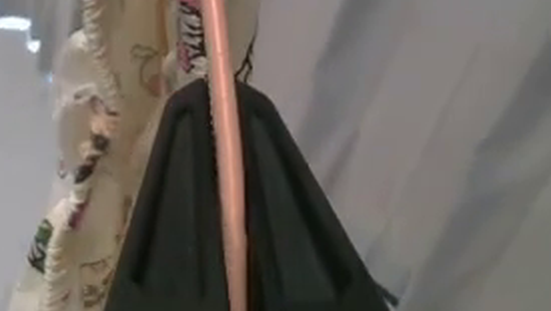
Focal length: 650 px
depth reading for pixel [449, 31] - 140 centimetres
depth to pixel [383, 163] - 162 centimetres
depth of pixel [25, 53] - 207 centimetres
depth reading for pixel [449, 13] - 138 centimetres
pixel [317, 63] depth - 156 centimetres
pixel [547, 147] or pixel [401, 287] farther away - pixel [401, 287]
